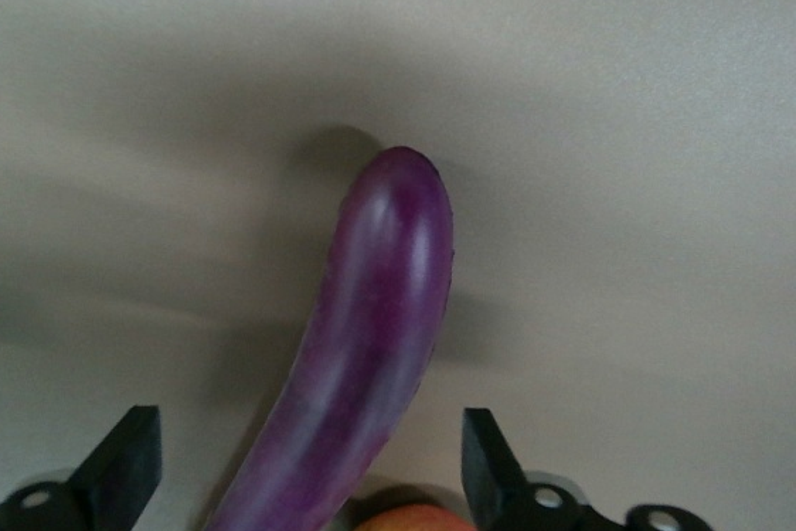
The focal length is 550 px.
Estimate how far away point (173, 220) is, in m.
0.18
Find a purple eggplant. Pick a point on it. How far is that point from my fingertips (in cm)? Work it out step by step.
Where the fingertips would meet: at (312, 423), depth ≈ 16.4 cm
Purple eggplant: at (373, 329), depth ≈ 15.2 cm
Ahead = object depth − fingertip depth = 15.2 − 16.4 = -1.2 cm
Right of the fingertips ≈ 1.8 cm
Down from the fingertips ≈ -3.1 cm
Straight-line distance = √(ahead² + right² + down²) = √((-1.2)² + 1.8² + (-3.1)²) = 3.8 cm
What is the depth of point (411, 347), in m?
0.15
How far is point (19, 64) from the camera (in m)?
0.15
